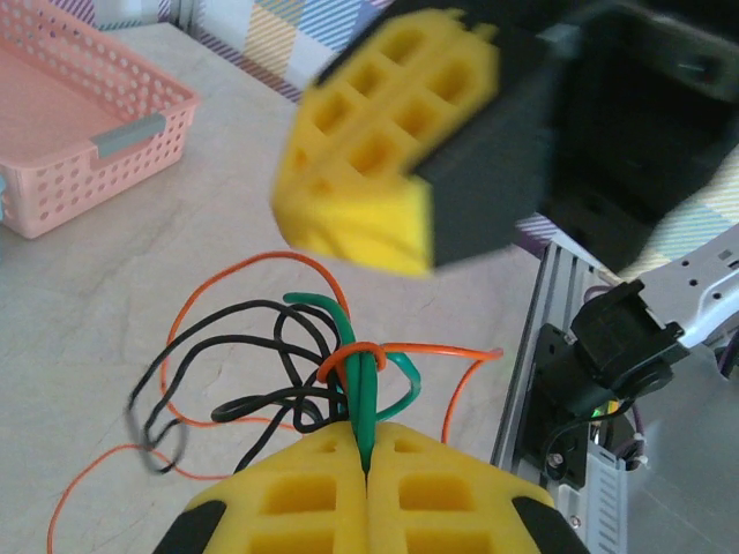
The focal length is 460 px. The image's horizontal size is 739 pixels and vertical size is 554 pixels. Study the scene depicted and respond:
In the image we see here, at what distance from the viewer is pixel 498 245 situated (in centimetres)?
12.4

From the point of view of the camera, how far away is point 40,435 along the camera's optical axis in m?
0.285

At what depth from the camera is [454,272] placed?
0.573 metres

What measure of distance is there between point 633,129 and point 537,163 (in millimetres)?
23

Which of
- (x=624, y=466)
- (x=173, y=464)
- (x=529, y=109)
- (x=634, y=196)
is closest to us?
(x=529, y=109)

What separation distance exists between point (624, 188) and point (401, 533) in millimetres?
101

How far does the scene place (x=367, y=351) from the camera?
94 mm

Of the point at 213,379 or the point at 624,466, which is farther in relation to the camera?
the point at 624,466

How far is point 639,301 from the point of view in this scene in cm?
38.7

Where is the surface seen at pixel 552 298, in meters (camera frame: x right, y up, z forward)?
(0.260, -0.027, 0.619)

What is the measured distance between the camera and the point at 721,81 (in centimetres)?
8.9

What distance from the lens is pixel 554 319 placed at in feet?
1.921

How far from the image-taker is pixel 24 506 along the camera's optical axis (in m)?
0.260

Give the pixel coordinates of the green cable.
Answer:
(365,398)

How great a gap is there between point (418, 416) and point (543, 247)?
17.61 inches

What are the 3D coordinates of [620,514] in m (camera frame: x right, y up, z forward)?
(0.240, -0.219, 0.417)

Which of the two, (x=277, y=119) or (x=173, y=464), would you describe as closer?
(x=173, y=464)

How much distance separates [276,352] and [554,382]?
0.278 metres
